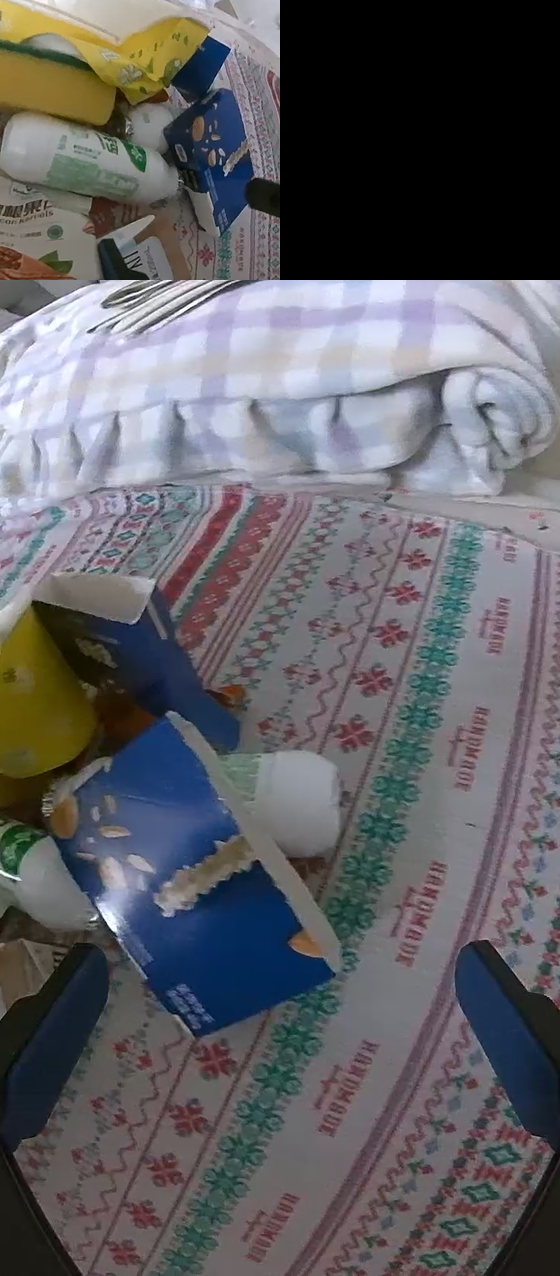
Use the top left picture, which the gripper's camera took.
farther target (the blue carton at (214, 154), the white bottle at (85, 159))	blue carton
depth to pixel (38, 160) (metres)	0.14
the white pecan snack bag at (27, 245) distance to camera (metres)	0.10
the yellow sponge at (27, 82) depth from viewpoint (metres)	0.13
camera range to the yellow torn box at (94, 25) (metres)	0.19
